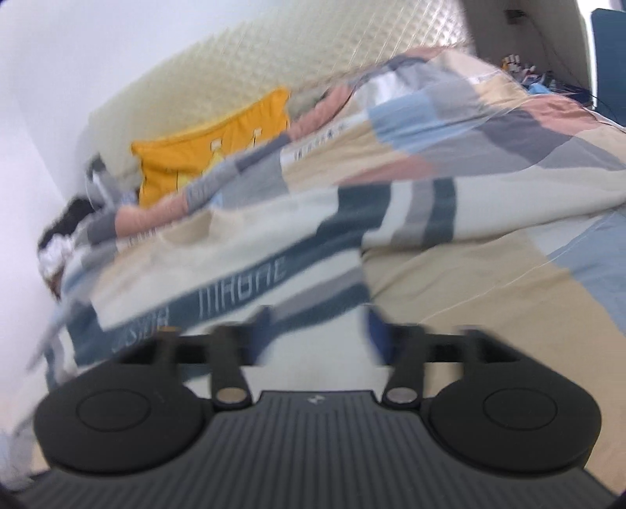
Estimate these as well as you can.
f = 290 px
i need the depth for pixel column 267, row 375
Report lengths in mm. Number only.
244

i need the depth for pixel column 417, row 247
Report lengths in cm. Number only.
32.3

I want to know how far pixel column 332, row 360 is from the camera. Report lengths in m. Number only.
0.230

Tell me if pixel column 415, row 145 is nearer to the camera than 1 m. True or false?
True

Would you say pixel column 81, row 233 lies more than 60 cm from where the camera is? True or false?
True

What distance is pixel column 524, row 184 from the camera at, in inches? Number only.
13.8

